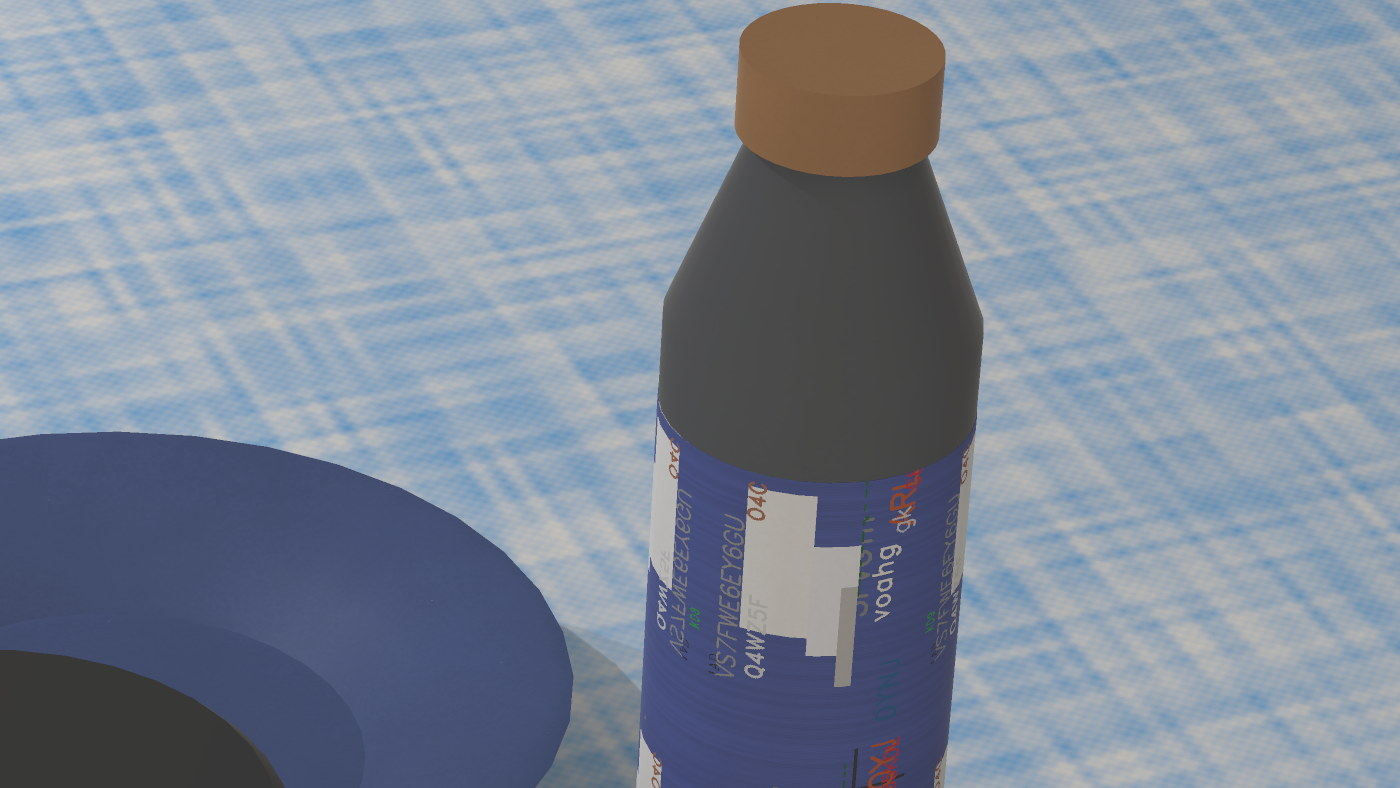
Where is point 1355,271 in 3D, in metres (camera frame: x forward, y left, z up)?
(1.035, -0.126, 0.024)

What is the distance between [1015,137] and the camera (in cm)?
107.6

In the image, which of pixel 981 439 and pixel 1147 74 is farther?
pixel 1147 74

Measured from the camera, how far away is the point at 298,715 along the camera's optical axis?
87.7cm

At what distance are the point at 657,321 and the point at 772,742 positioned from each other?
204mm

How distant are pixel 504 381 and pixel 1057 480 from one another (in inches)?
4.06

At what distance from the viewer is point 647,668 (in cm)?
82.7

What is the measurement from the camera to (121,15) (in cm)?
110.3

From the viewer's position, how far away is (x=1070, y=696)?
2.956 feet

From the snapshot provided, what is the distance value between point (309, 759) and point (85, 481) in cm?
7.7

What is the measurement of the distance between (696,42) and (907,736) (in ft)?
1.031

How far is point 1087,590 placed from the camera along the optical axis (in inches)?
36.62

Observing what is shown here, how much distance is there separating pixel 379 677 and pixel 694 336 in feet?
0.393

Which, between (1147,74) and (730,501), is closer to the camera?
(730,501)

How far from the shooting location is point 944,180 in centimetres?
105.8

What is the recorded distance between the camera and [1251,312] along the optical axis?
1019 millimetres

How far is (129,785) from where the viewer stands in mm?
681

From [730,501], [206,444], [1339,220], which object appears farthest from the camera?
[1339,220]

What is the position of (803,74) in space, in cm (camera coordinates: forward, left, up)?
(77.2, -1.5, 4.6)

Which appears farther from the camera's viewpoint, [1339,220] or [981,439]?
[1339,220]

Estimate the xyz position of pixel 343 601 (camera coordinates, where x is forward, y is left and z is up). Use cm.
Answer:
(89.6, 5.9, -3.5)

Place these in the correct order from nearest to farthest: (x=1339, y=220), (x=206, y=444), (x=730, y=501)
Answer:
(x=730, y=501), (x=206, y=444), (x=1339, y=220)

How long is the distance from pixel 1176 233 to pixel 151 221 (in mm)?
198
